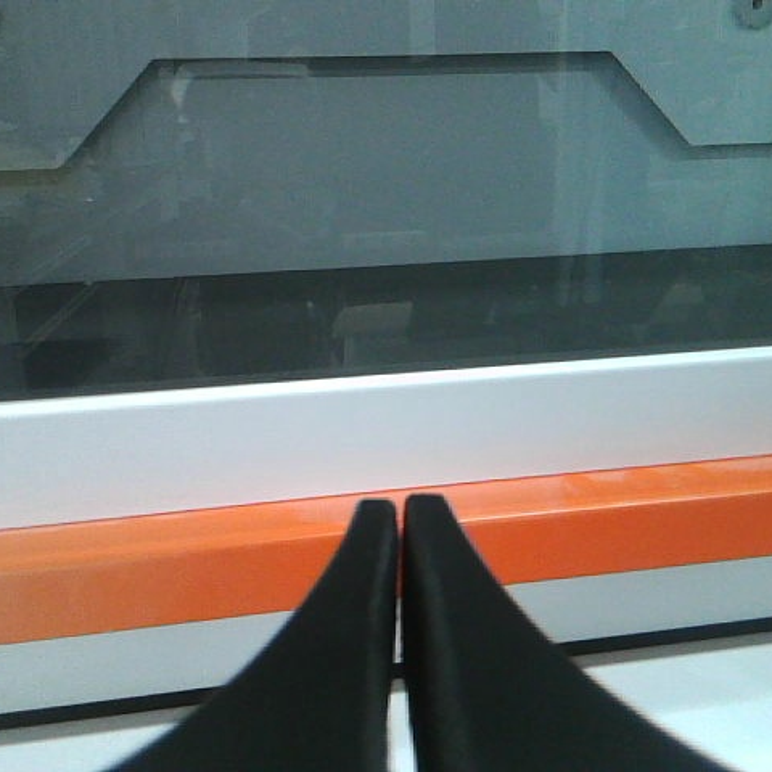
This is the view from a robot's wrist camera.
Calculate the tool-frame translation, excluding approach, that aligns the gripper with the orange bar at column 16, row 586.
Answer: left 10.0 centimeters, down 6.2 centimeters
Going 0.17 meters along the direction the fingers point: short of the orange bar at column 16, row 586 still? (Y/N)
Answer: N
